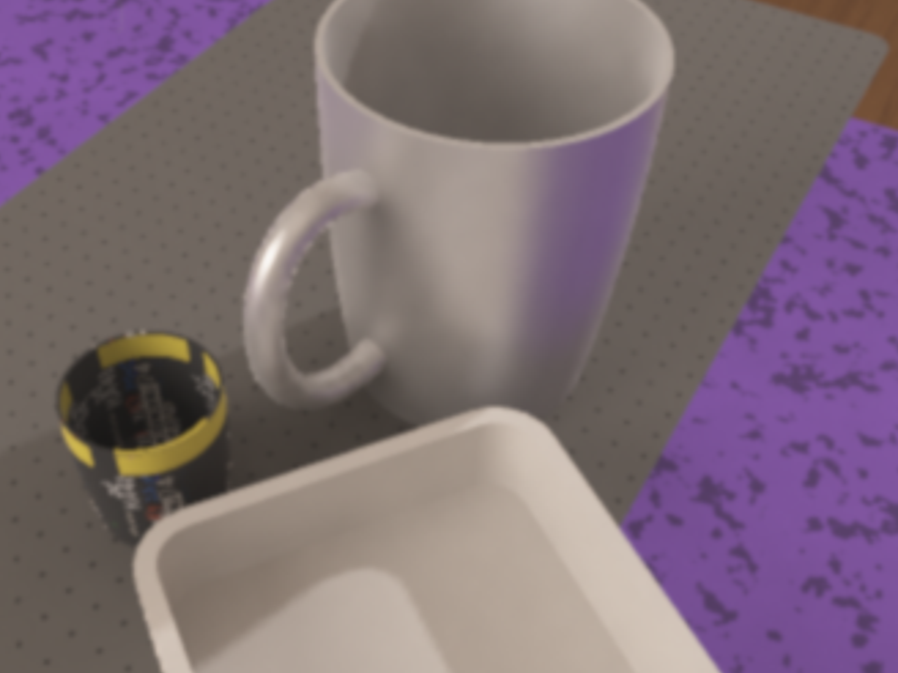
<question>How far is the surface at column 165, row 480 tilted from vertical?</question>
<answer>2 deg.</answer>
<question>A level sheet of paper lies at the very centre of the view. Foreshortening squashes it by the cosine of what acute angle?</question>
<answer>45 deg.</answer>
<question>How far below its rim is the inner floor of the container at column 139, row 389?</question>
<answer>4 cm.</answer>
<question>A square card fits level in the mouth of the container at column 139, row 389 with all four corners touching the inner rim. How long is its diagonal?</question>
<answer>4 cm.</answer>
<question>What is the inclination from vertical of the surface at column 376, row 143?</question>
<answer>0 deg.</answer>
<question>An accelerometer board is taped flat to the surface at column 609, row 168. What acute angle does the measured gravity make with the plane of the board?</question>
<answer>1 deg.</answer>
